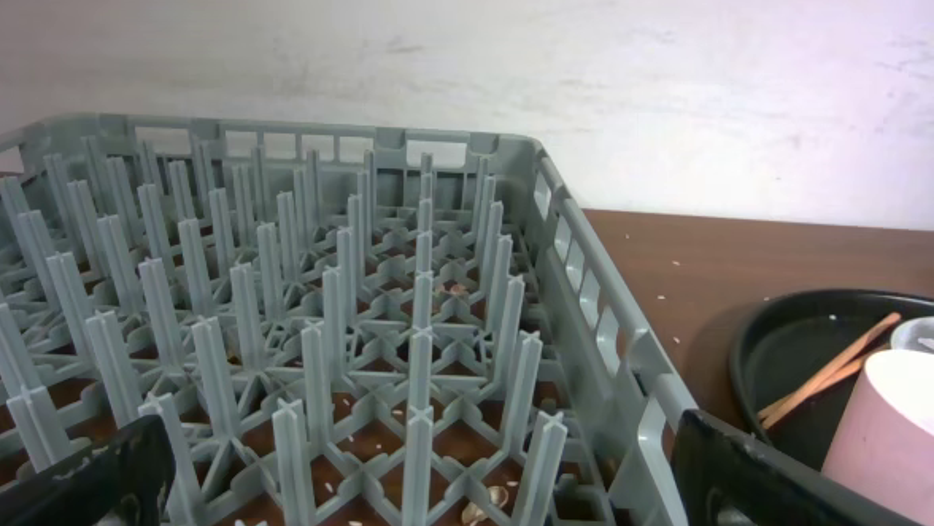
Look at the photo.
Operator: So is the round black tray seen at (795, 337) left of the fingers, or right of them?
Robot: Looks like right.
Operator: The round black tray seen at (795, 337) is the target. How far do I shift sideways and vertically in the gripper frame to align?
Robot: The gripper should go 0.298 meters to the right and 0.168 meters down.
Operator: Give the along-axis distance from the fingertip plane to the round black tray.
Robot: About 0.275 meters, forward only.
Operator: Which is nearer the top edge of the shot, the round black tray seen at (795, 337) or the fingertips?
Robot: The round black tray seen at (795, 337) is nearer the top of the shot than the fingertips.
